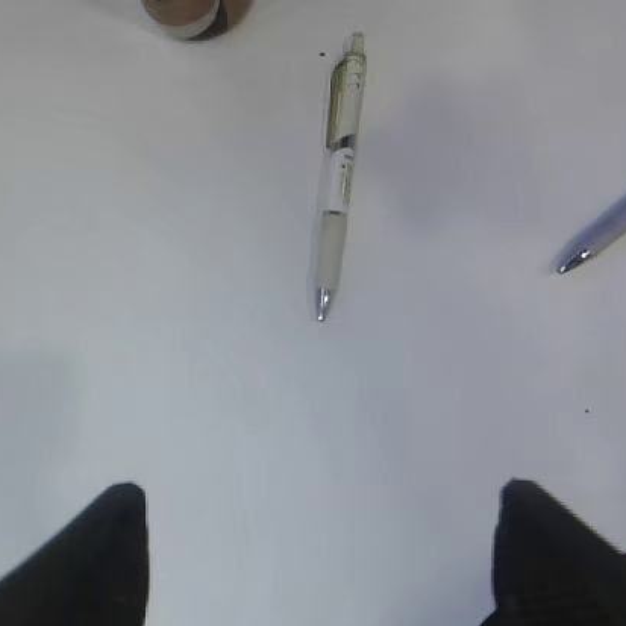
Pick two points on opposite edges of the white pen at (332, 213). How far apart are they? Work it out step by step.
Physical size ≈ 15.0 cm
Edges: (321, 320), (353, 34)
Apparent size = sqrt((353 - 321)^2 + (320 - 34)^2) = 288 px
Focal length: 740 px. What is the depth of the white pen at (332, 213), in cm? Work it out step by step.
Depth = focal length * physical size / apparent size = 740 * 15.0 / 288 = 38.5 cm
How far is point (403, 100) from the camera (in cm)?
38.5
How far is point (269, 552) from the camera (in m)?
0.362
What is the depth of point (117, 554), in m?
0.103
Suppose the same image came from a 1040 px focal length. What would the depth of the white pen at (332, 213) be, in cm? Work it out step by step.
Depth = focal length * physical size / apparent size = 1040 * 15.0 / 288 = 54.2 cm
